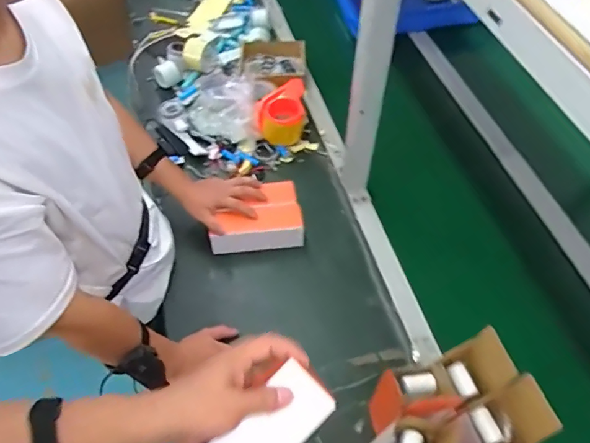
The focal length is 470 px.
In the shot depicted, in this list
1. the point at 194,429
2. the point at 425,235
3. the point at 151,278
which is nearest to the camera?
the point at 194,429

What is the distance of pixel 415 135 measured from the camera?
40.54 inches

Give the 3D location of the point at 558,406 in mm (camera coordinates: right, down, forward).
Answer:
(587, 413, 1095)

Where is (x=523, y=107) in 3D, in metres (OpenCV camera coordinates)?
(0.605, -0.304, 1.293)

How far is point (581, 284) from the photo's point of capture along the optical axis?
1071 mm

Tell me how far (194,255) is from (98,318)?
0.319 m

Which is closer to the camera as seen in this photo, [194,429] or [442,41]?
[194,429]

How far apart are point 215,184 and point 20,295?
46.3 cm

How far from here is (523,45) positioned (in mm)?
467

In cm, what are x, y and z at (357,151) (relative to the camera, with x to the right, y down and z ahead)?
(11.4, -13.0, 87.4)

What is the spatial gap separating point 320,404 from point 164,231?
0.480 metres

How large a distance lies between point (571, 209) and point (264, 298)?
940 millimetres

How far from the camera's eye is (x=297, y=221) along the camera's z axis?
89.1 cm

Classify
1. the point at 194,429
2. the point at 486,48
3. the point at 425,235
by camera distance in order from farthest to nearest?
1. the point at 486,48
2. the point at 425,235
3. the point at 194,429

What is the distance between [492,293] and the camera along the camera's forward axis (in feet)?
3.756

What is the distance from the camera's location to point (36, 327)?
1.628 ft

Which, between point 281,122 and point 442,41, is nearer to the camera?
point 281,122

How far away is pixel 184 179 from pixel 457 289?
2.329 ft

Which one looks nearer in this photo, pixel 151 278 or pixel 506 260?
pixel 151 278

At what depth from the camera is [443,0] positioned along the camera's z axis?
1303 millimetres

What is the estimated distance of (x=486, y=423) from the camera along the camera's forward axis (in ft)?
1.889

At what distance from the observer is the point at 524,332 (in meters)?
1.128

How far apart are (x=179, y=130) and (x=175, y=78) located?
188 mm
